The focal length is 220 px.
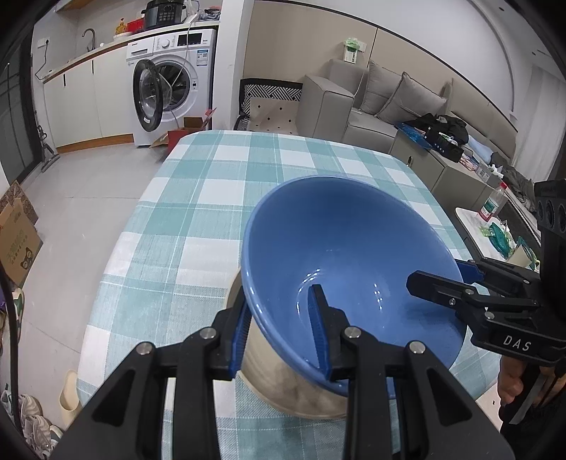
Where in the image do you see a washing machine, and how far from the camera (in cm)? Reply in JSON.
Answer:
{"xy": [170, 88], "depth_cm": 90.2}

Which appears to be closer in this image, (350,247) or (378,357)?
(378,357)

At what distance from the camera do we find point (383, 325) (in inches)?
6.41

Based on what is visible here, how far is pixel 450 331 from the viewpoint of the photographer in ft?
0.361

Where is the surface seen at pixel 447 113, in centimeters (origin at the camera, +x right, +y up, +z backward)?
(161.9, 119.6, -138.7)

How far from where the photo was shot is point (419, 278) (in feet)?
0.445

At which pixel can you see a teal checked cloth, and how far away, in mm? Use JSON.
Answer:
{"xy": [212, 198], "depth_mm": 341}

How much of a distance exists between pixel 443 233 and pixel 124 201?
4.291 feet

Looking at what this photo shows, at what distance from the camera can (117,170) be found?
1072 millimetres

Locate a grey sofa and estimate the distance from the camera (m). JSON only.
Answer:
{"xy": [371, 106], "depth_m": 1.350}

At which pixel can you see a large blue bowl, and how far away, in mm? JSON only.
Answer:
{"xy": [354, 255], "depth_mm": 199}

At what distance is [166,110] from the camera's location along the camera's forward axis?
1.103m

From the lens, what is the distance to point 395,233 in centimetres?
18.4

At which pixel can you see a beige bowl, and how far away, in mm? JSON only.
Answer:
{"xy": [290, 386], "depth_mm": 168}

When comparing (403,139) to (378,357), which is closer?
(378,357)

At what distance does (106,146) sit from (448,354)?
2.151 meters

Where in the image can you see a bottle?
[492, 205]

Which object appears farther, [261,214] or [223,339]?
[261,214]

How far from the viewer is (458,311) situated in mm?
107

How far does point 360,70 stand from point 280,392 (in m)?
1.939

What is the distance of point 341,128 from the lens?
1.108 metres

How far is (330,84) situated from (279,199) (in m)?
1.446

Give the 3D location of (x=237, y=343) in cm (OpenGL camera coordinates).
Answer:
(-1.7, -4.3, -7.8)
